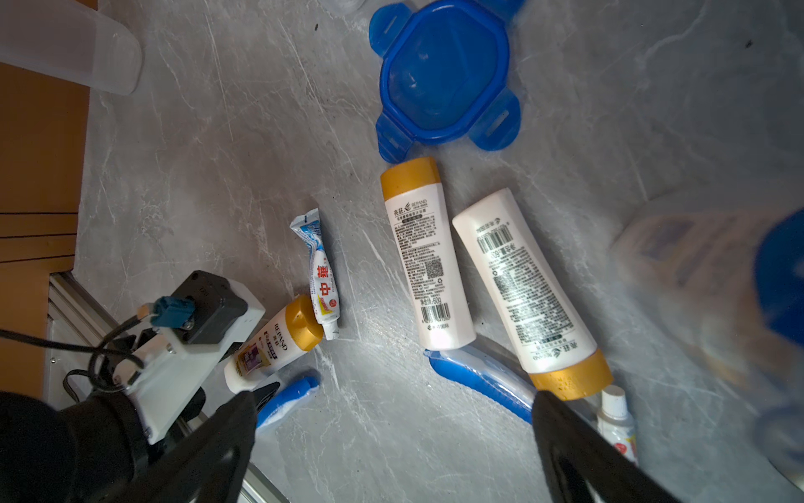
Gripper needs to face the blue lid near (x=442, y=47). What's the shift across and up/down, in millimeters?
30 to the right, 113 up
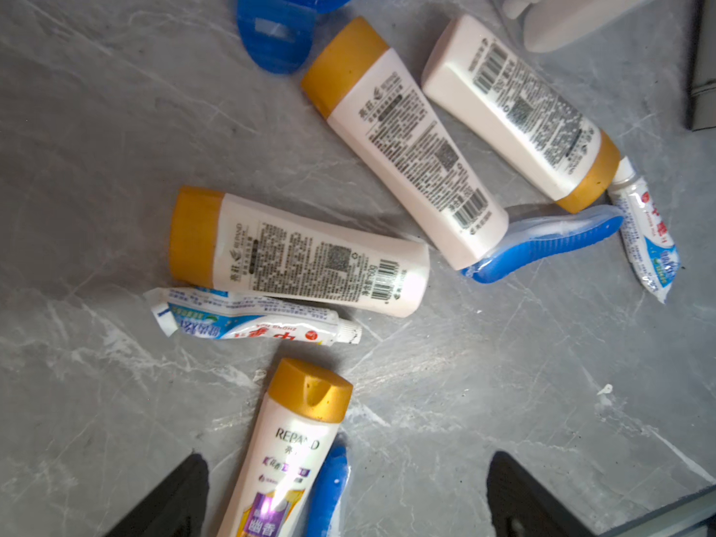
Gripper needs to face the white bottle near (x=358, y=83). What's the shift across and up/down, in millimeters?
4 to the right, 98 up
